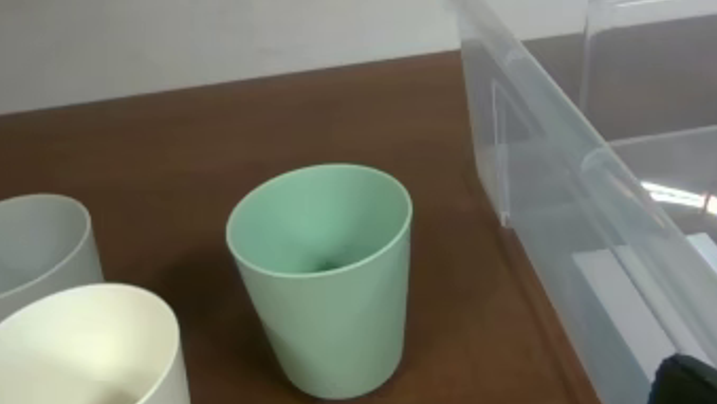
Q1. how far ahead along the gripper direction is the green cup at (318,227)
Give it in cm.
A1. 20.7

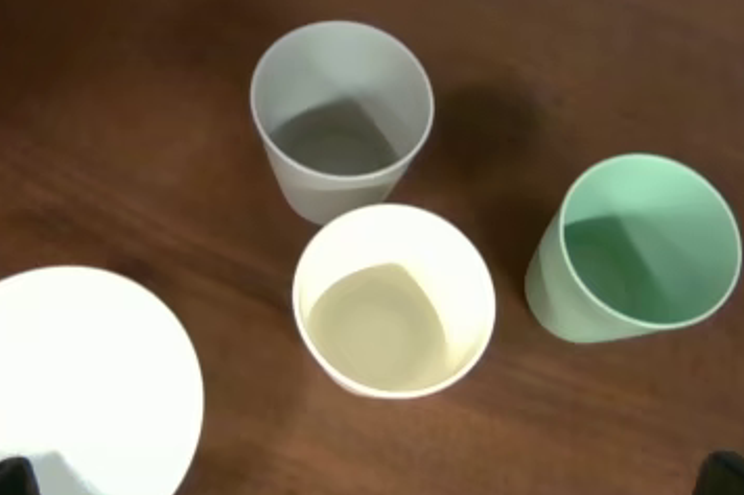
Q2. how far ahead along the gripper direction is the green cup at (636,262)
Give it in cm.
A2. 23.9

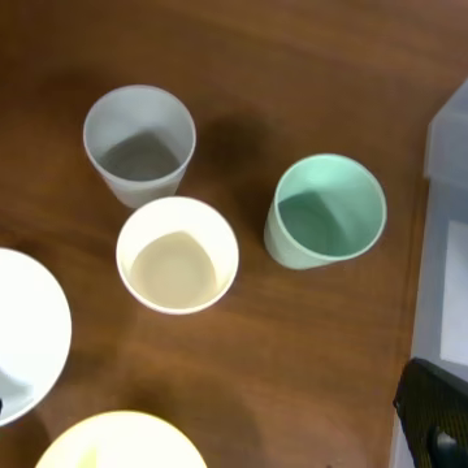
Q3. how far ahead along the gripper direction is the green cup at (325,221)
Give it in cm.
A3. 26.0

